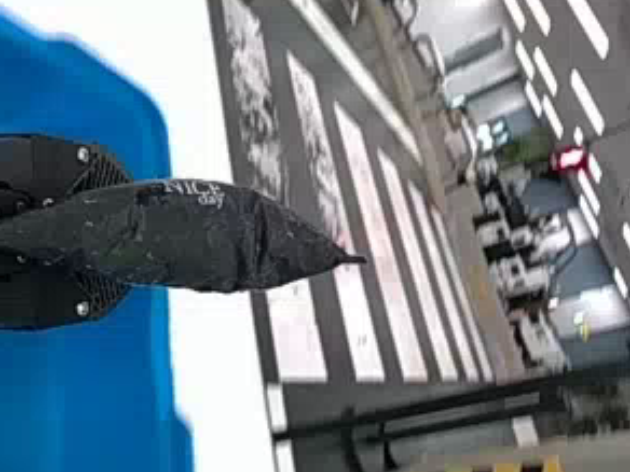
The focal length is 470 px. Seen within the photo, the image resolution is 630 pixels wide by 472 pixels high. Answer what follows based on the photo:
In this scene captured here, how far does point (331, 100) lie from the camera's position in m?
3.834

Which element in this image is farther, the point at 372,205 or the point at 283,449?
the point at 372,205

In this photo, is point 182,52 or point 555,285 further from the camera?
point 555,285

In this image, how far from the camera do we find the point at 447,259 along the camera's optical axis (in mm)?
5632

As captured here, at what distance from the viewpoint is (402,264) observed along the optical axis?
12.922 ft

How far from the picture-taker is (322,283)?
8.108 feet

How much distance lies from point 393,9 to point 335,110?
15.373 feet

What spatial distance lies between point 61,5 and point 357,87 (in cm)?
472.9

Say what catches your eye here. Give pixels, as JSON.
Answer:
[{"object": "black packet", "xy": [201, 236]}]

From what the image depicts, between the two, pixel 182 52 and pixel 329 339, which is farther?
pixel 329 339

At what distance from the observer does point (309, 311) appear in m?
2.230

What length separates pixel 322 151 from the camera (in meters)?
3.211

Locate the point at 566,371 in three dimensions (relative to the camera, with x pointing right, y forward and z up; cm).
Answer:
(61.5, 118.6, -33.4)

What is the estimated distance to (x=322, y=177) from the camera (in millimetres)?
3029

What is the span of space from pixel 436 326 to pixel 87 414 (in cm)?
416.9

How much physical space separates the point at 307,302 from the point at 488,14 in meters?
6.674

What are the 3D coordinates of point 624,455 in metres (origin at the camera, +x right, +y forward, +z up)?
(1.061, 1.674, -0.757)

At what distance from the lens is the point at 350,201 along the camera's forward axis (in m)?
3.362
